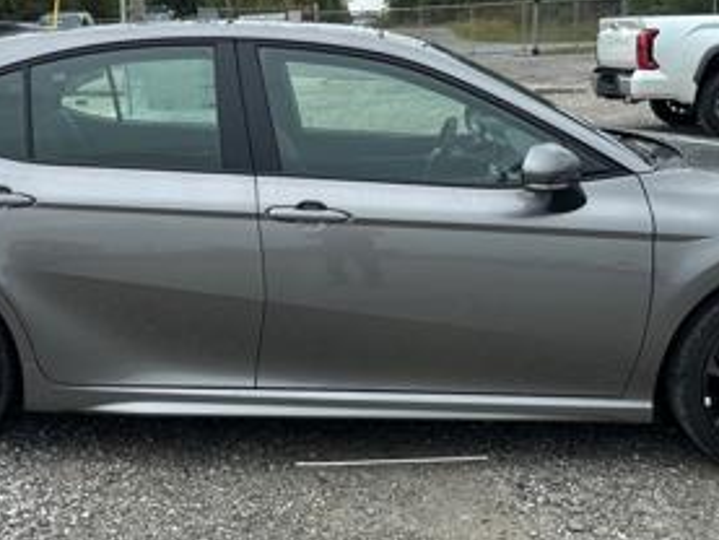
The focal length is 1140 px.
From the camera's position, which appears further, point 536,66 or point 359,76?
point 536,66

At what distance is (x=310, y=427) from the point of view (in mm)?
4373

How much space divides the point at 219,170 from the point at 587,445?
168 cm

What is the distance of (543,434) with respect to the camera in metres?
4.30

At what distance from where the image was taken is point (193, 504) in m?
3.71

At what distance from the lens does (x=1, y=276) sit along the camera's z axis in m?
3.78

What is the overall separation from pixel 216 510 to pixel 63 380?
711 mm

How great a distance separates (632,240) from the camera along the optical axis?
3.77 metres

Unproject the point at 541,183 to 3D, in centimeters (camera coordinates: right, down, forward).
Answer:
(57, -28, 365)

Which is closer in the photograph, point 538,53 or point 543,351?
point 543,351

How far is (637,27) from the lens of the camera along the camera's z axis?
1275 centimetres

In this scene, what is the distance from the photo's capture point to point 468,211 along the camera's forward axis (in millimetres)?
3760

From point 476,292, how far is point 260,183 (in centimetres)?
80

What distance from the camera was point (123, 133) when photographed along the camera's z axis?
3.90 m

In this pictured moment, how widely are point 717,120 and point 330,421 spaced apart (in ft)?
30.5

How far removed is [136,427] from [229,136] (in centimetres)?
124

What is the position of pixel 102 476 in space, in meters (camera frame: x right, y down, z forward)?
(-0.89, 0.71, 3.92)

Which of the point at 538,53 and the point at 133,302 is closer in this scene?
the point at 133,302

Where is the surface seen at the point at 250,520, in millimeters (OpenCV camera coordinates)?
(-348, 796, 3615)

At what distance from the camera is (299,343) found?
3.82 m

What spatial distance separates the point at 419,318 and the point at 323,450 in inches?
27.7
